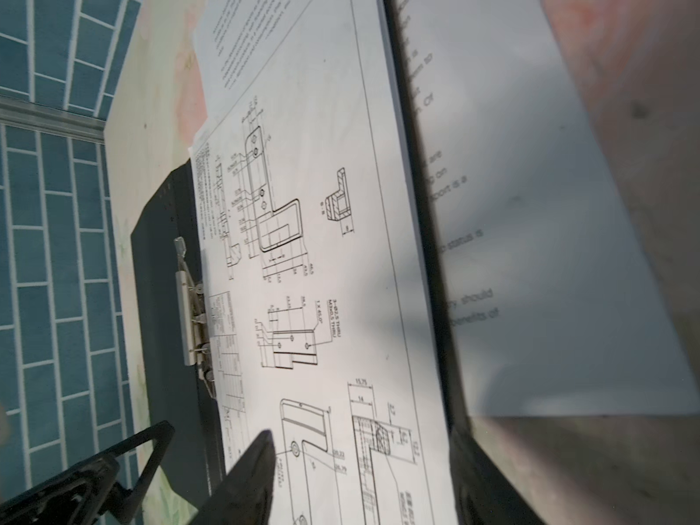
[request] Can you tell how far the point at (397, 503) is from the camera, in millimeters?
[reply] 123 millimeters
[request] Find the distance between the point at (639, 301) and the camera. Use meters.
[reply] 0.073 meters
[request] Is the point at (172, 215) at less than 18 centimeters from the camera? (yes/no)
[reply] No
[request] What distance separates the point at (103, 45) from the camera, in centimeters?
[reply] 45.5 centimeters
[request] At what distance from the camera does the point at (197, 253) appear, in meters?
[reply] 0.272 meters
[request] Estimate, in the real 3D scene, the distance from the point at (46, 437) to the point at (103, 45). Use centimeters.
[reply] 58.6 centimeters
